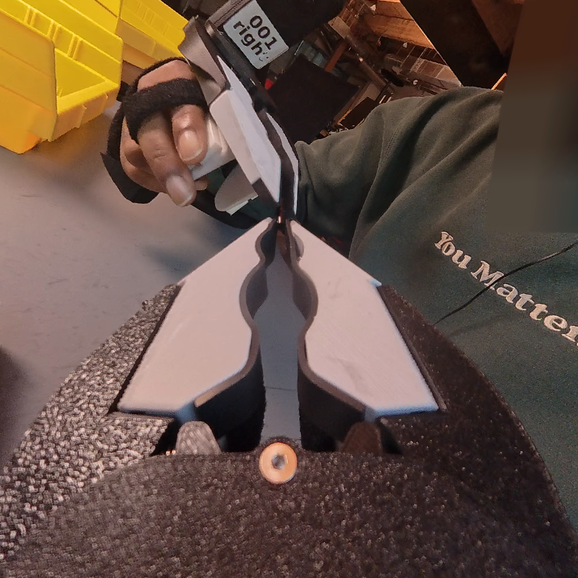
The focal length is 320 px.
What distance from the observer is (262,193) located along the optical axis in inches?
5.73

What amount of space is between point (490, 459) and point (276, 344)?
0.759 feet

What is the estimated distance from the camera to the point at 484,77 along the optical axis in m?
4.100

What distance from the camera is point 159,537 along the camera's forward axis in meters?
0.048

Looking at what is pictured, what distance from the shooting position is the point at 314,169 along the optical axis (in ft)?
1.412

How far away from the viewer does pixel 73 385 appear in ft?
0.233

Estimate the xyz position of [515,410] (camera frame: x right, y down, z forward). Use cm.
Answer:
(15.1, 7.9, 22.6)

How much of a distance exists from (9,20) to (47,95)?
0.047 m

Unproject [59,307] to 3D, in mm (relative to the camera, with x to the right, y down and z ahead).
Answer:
(-135, 9, 191)

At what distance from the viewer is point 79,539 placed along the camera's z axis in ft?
0.155

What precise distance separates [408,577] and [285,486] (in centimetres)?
2.0

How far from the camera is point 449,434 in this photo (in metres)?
0.063

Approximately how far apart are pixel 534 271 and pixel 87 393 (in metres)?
0.282

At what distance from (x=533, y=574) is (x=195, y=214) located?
38.2cm

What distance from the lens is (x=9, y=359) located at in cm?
15.7

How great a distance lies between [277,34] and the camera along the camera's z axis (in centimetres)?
21.1

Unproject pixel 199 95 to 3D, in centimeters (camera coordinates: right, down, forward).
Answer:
(-4.7, -10.3, 16.1)
